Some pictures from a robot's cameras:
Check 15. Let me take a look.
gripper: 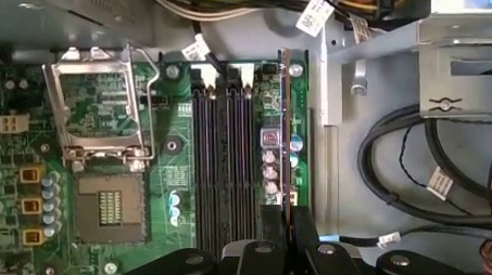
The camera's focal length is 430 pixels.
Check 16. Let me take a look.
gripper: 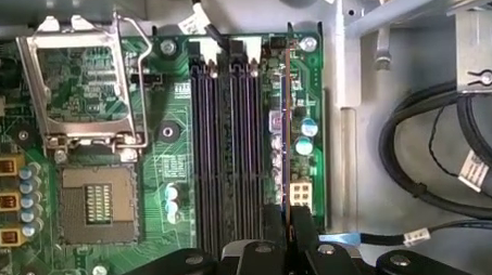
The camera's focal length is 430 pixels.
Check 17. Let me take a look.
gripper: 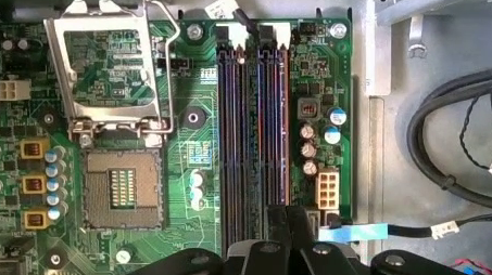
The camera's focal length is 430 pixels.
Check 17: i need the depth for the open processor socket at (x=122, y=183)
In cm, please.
Looks like 22.1 cm.
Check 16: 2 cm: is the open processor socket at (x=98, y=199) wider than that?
Yes
